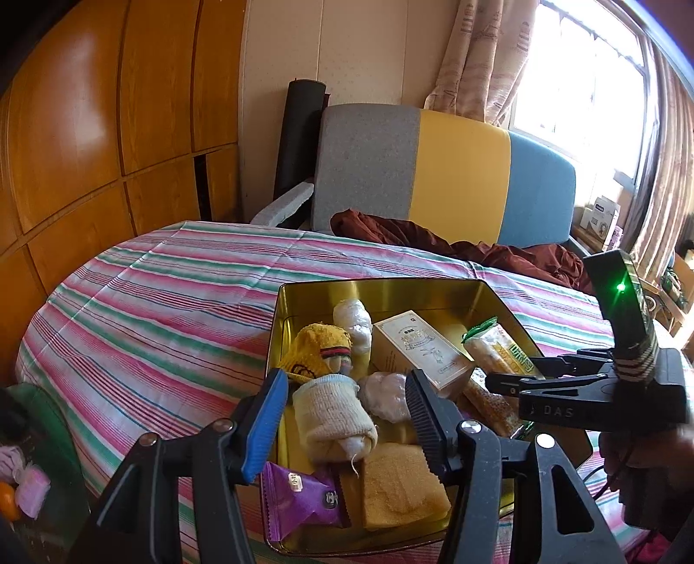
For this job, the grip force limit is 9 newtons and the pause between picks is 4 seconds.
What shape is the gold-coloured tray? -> Rectangular with rounded corners
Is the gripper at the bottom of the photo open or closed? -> It is open.
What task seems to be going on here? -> Grippers seem to be picking up or sorting assorted items in a gold-coloured tray.
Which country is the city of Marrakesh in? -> Marrakesh is in Morocco.
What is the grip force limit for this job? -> 9 newtons
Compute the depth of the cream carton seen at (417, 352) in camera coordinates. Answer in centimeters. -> 22.7 cm
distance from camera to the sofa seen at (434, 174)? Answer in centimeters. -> 85.5 cm
